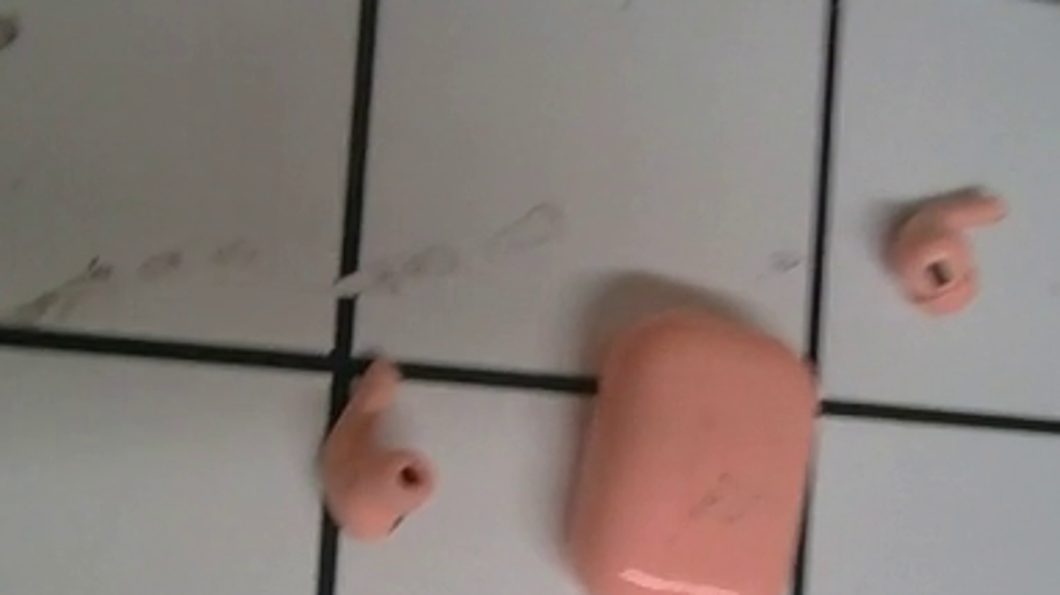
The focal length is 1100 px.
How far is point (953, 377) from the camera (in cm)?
24.3
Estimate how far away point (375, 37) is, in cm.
20.5
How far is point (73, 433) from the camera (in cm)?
19.0
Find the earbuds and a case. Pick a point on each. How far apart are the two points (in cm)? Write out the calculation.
Earbuds: at (375, 477), depth ≈ 18.9 cm
Case: at (693, 477), depth ≈ 20.1 cm
Offset across the image ≈ 5.7 cm
Depth offset = 20.1 - 18.9 = 1.2 cm
Distance = sqrt(offset across the image^2 + depth offset^2) = sqrt(5.7^2 + 1.2^2) = 5.8 cm
